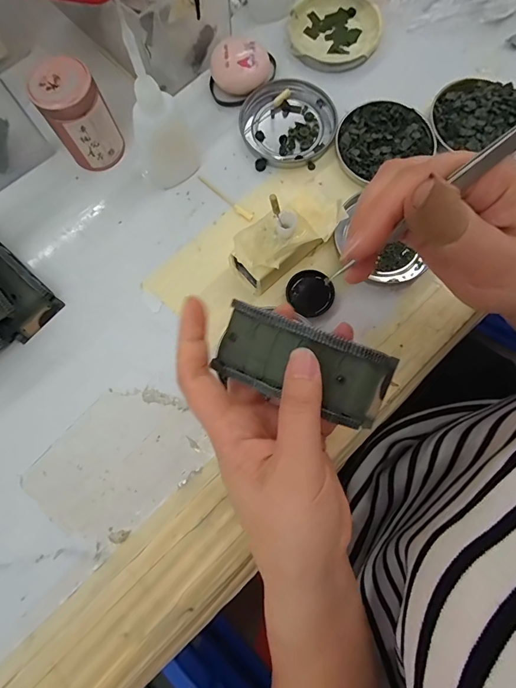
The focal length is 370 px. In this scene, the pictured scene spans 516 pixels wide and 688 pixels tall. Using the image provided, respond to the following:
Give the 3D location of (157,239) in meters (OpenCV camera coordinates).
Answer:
(-0.081, -0.084, 0.294)

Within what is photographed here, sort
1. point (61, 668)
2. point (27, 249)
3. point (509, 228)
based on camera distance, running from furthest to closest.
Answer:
point (27, 249) → point (61, 668) → point (509, 228)

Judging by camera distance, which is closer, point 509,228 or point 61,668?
point 509,228

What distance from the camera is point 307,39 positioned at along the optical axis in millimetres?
329

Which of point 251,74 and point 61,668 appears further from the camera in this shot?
point 251,74

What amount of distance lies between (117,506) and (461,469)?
242 millimetres

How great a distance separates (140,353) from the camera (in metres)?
0.277

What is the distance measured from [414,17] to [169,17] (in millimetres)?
220

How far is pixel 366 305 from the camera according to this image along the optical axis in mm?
281

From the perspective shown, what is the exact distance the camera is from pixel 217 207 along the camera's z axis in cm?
29.8

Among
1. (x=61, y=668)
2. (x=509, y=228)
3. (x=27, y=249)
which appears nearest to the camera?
(x=509, y=228)

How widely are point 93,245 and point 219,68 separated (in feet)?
0.591

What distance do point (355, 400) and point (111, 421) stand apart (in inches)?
6.95

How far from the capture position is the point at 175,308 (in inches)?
11.20

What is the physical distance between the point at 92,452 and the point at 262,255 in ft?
0.609

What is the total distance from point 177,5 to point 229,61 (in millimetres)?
51

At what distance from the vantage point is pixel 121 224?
29.7 cm

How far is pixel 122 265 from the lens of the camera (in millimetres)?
290

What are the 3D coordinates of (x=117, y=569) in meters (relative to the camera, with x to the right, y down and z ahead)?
(-0.095, 0.152, 0.247)

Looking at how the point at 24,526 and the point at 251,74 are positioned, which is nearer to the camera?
the point at 24,526

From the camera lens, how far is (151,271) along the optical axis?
289mm

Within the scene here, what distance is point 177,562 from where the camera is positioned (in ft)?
0.794

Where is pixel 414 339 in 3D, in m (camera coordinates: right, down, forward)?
(0.118, -0.003, 0.276)
